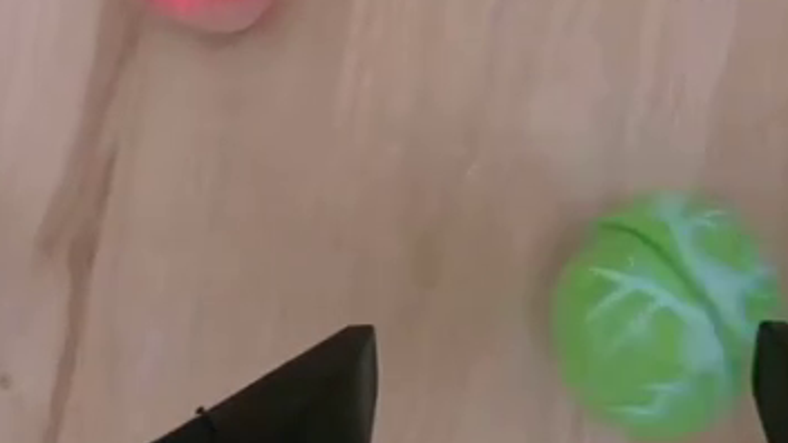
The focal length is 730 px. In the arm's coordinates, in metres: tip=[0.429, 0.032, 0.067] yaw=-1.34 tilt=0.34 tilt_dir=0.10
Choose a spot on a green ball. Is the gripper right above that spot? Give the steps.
Green ball: pixel (665, 291)
Spot straight below the gripper: (523, 295)
Offset right in the picture ≈ 0.025 m
Offset up in the picture ≈ 0.005 m
Picture right, in the arm's axes = (cos(yaw), sin(yaw)) = (cos(-1.34), sin(-1.34)) = (0.229, -0.973)
Picture up, in the arm's axes = (-sin(yaw), cos(yaw)) = (0.973, 0.229)
Move = offset right × picture right + offset up × picture up = 0.025 × (0.229, -0.973) + 0.005 × (0.973, 0.229) = (0.011, -0.023) m
New position = tip + move = (0.429, 0.032) + (0.011, -0.023) = (0.440, 0.009) m
Distance to move = √(0.011² + (-0.023)²) = 0.025 m
Lined up (within 0.02 m)? 0.025 ≥ 0.02, so no
